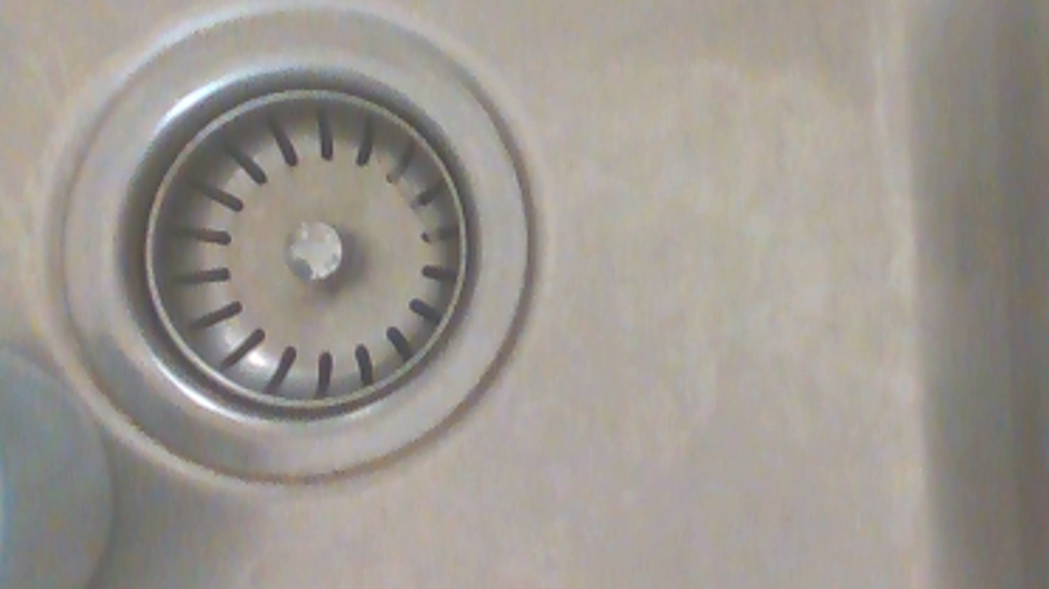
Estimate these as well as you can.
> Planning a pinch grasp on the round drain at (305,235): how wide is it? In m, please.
0.076 metres.
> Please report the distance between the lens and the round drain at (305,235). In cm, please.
40.8 centimetres.
